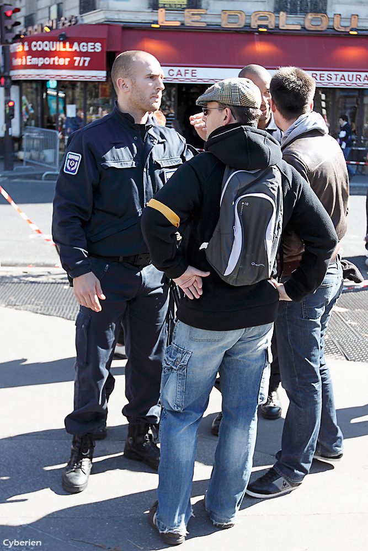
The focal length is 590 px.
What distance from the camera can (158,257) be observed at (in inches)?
93.4

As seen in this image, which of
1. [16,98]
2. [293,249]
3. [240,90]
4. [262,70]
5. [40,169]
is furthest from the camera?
[16,98]

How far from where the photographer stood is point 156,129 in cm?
329

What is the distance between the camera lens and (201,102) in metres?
2.39

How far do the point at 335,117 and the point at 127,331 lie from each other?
57.5 feet

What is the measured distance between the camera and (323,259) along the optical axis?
260cm

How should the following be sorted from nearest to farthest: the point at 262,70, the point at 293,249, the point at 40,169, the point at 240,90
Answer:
the point at 240,90 → the point at 293,249 → the point at 262,70 → the point at 40,169

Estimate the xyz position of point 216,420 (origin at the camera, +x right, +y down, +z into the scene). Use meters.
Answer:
(0.20, 0.90, 3.68)

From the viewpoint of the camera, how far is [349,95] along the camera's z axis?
18906mm

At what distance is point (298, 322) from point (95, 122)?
1.47m

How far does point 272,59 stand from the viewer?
17.6 m

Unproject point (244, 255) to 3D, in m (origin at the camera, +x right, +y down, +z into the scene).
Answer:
(0.23, -0.08, 2.30)

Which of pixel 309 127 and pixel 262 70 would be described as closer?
pixel 309 127

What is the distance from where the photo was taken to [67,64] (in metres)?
17.6

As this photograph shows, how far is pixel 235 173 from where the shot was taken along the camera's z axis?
2.28m

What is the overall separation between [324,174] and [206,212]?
2.71ft

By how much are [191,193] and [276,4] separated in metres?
18.1

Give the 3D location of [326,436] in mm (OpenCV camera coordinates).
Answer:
(791, 897, 3291)

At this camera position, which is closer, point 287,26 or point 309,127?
point 309,127

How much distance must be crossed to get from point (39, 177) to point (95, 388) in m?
14.2

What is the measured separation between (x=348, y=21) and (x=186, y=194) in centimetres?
1854

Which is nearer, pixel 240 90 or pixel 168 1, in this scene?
pixel 240 90

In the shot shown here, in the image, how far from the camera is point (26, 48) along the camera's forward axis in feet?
59.7
